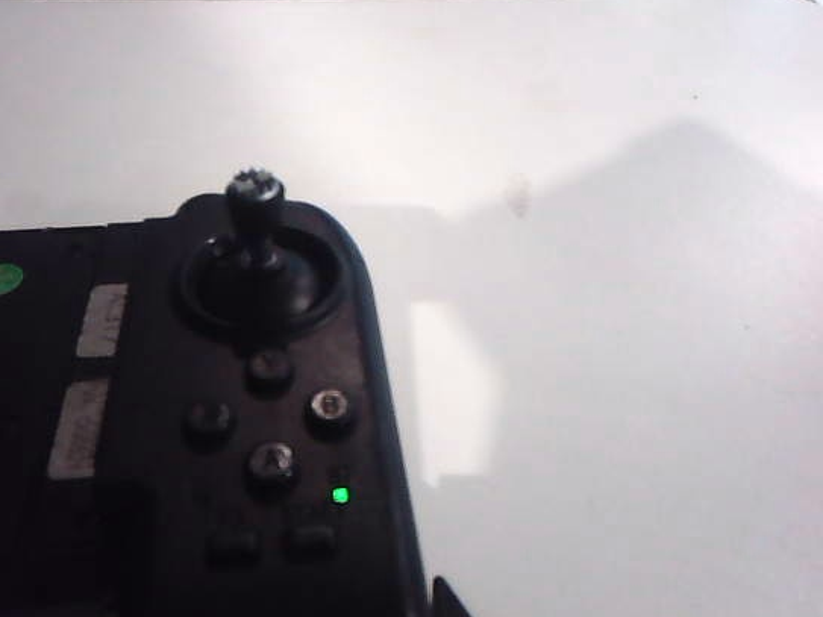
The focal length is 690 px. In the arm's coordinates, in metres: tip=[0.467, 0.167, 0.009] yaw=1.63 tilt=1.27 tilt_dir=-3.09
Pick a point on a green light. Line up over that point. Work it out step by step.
Green light: at (338, 494)
Where the gripper would land: (282, 584)
Offset right in the image ≈ 0.007 m
Offset up in the image ≈ 0.007 m
Image right, in the arm's axes = (cos(yaw), sin(yaw)) = (cos(1.63), sin(1.63)) = (-0.059, 0.998)
Image up, in the arm's axes = (-sin(yaw), cos(yaw)) = (-0.998, -0.059)
Move = offset right × image right + offset up × image up = 0.007 × (-0.059, 0.998) + 0.007 × (-0.998, -0.059) = (-0.007, 0.007) m
New position = tip + move = (0.467, 0.167) + (-0.007, 0.007) = (0.460, 0.174) m
Distance to move = √((-0.007)² + 0.007²) = 0.010 m
Lined up already (within 0.02 m)? 0.010 < 0.02, so yes
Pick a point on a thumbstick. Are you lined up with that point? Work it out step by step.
Thumbstick: at (255, 205)
Where the gripper would land: (282, 584)
Offset right in the image ≈ -0.006 m
Offset up in the image ≈ 0.048 m
Image right, in the arm's axes = (cos(yaw), sin(yaw)) = (cos(1.63), sin(1.63)) = (-0.059, 0.998)
Image up, in the arm's axes = (-sin(yaw), cos(yaw)) = (-0.998, -0.059)
Move = offset right × image right + offset up × image up = -0.006 × (-0.059, 0.998) + 0.048 × (-0.998, -0.059) = (-0.048, -0.009) m
New position = tip + move = (0.467, 0.167) + (-0.048, -0.009) = (0.419, 0.158) m
Distance to move = √((-0.048)² + (-0.009)²) = 0.049 m
Lined up (within 0.02 m)? 0.049 ≥ 0.02, so no
